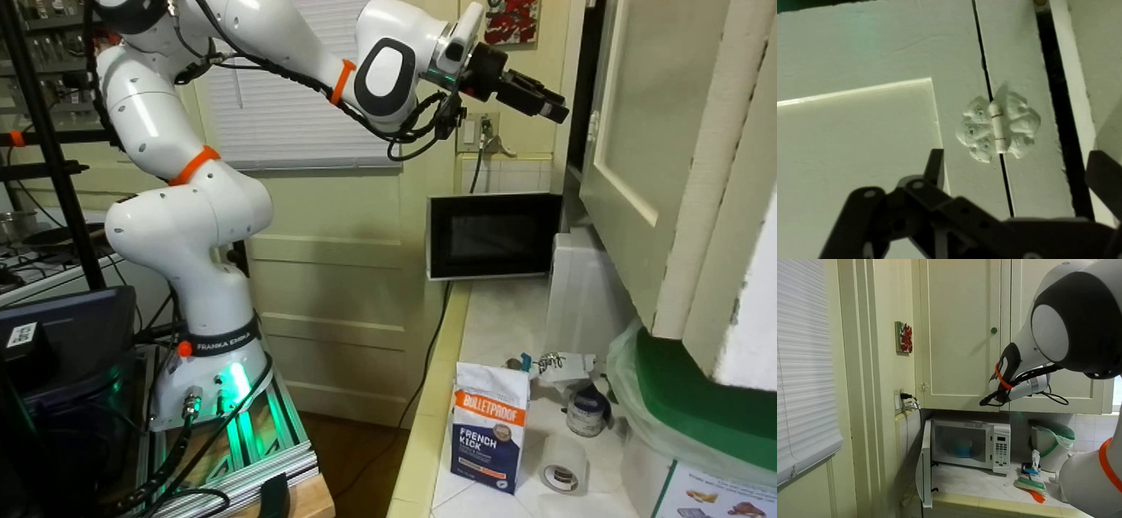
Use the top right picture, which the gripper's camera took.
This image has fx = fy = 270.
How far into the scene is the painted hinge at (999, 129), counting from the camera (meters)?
0.198 m
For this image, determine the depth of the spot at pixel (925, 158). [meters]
0.208 m
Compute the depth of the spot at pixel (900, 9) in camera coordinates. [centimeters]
21.6 cm
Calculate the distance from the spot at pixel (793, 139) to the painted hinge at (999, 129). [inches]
6.3 in
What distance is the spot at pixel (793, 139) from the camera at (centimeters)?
21.6 cm
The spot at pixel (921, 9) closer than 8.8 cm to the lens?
No
